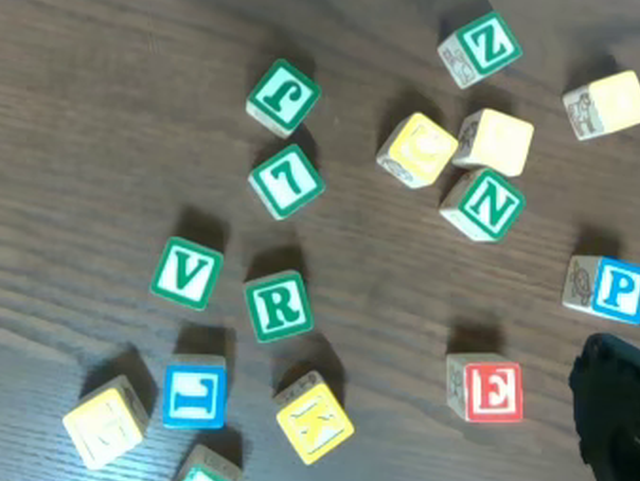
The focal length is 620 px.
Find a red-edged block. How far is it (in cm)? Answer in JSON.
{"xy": [485, 398], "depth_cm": 32.0}
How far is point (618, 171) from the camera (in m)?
0.375
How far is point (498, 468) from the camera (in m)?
0.345
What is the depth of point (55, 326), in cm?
33.8
